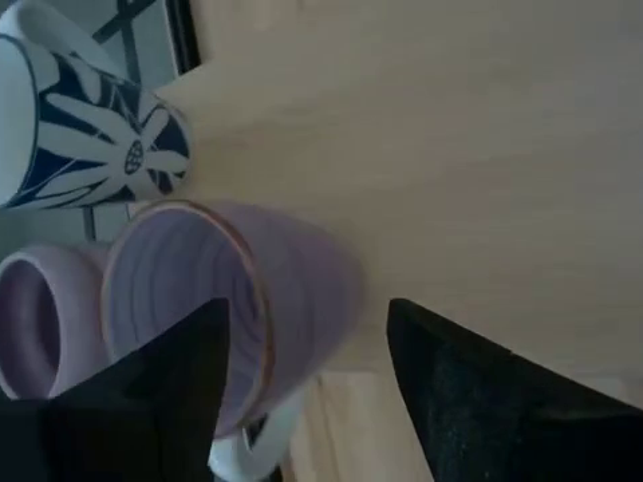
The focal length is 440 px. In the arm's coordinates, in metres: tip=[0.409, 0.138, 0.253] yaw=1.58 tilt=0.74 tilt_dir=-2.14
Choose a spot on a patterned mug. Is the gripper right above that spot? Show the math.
Patterned mug: at (60, 127)
Spot straight below the gripper: (446, 293)
Offset right in the picture ≈ -0.138 m
Offset up in the picture ≈ 0.075 m
Picture right, in the arm's axes = (cos(yaw), sin(yaw)) = (cos(1.58), sin(1.58)) = (-0.009, 1.000)
Picture up, in the arm's axes = (-sin(yaw), cos(yaw)) = (-1.000, -0.009)
Move = offset right × picture right + offset up × picture up = -0.138 × (-0.009, 1.000) + 0.075 × (-1.000, -0.009) = (-0.074, -0.139) m
Target = tip + move = (0.409, 0.138) + (-0.074, -0.139) = (0.335, -0.001) m
Length of the move = √((-0.074)² + (-0.139)²) = 0.157 m
Lined up (within 0.02 m)? 0.157 ≥ 0.02, so no
